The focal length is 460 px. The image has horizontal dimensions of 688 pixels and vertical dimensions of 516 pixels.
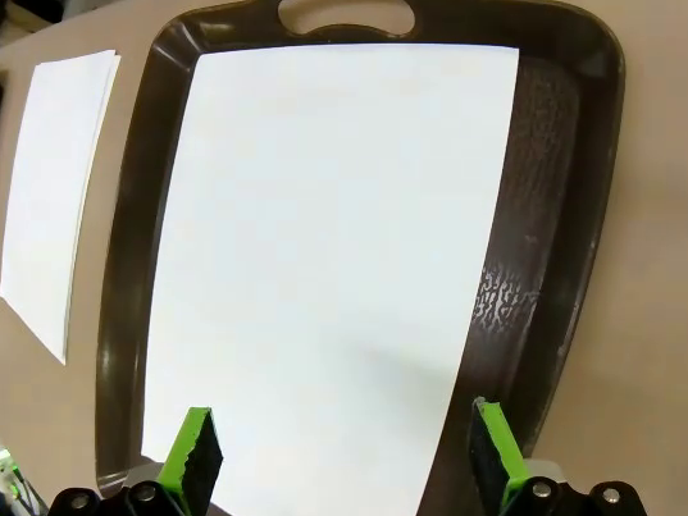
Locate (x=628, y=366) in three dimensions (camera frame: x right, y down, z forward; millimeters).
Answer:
(124, 46, 171)

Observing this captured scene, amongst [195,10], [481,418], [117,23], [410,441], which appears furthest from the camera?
[117,23]

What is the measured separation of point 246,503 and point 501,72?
287 millimetres

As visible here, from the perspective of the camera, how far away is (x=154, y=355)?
30.5 cm

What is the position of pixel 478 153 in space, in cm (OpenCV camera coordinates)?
(6.0, -4.7, 19.8)

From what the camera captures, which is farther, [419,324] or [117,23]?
[117,23]

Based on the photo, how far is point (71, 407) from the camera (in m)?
0.386

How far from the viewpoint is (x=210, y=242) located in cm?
27.7

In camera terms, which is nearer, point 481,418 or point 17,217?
point 481,418

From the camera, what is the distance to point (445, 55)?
0.675 feet

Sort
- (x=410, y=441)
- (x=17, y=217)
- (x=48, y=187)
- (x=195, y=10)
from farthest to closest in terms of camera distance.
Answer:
1. (x=17, y=217)
2. (x=48, y=187)
3. (x=195, y=10)
4. (x=410, y=441)

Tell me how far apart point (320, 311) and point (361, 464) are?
0.083m

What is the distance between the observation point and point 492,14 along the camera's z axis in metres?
0.178

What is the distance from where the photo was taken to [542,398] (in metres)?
0.163

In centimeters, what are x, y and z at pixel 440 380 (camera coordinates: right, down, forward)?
(4.5, 5.7, 20.5)

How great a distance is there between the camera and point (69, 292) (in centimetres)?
37.8

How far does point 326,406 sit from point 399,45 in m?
0.191

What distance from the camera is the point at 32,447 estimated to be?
0.453 meters

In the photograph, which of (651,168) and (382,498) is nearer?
(651,168)

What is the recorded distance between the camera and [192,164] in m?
0.287

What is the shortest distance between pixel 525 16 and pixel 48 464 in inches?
24.20

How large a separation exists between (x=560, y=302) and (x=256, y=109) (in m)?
0.196

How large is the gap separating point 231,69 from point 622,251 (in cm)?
24.4
